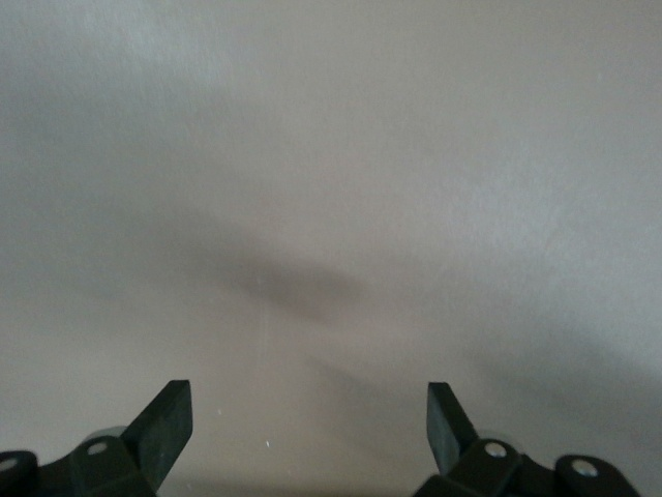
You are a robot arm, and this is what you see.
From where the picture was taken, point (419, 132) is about 20.7 cm away.
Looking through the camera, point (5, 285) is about 22.4 cm away.
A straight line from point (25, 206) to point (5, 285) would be 4.8 cm long.
